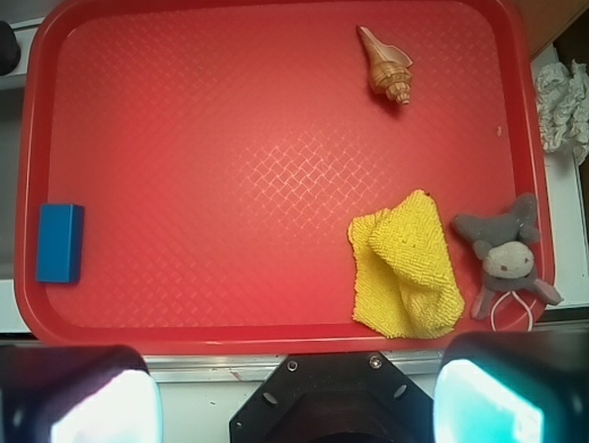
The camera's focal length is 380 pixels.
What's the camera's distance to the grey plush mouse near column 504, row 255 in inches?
10 in
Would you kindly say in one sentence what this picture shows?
The picture shows a top-down view of a red tray with a seashell, a blue block, a yellow cloth and a grey plush toy on it.
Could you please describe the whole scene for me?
A red tray with a textured surface holds a spiral seashell, a blue rectangular block, a crumpled yellow cloth and a grey plush animal toy. Some crumpled white material lies outside the tray on the right. Dark gripper parts are visible along the bottom edge, with bright glowing areas at both corners.
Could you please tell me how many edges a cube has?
A cube has twelve edges.
